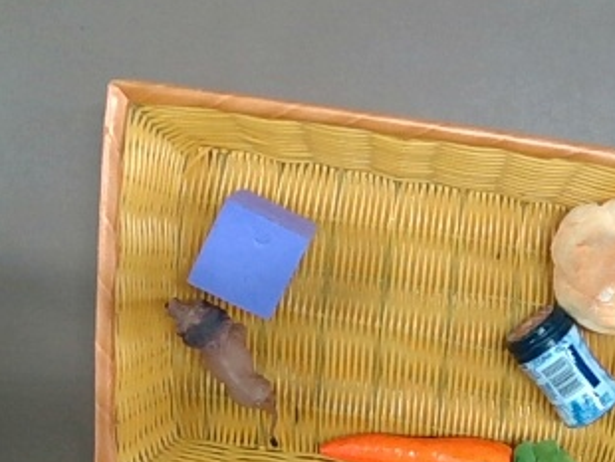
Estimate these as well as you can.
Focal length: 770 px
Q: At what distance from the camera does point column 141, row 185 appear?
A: roughly 20.9in
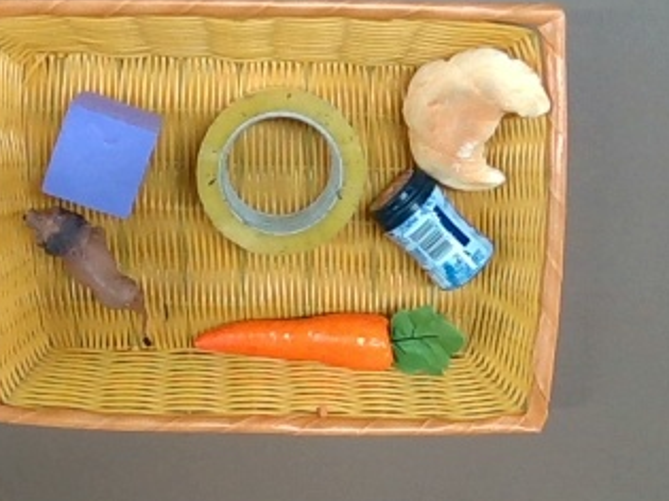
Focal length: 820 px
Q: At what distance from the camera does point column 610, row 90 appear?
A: roughly 23.6in
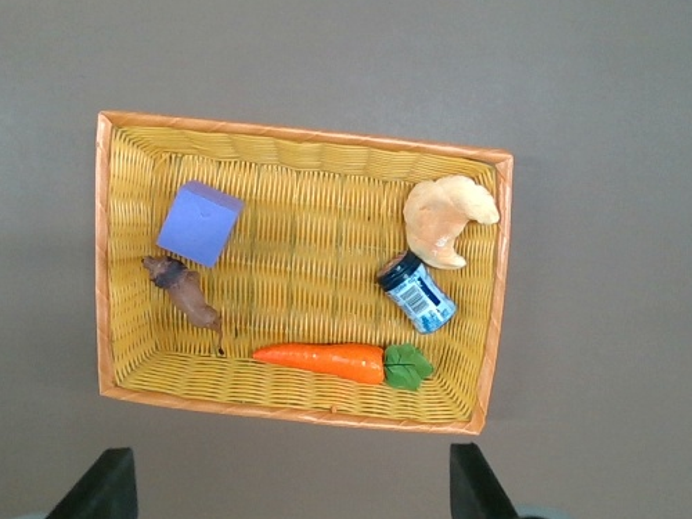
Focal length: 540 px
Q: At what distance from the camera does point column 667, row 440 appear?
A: roughly 24.2in
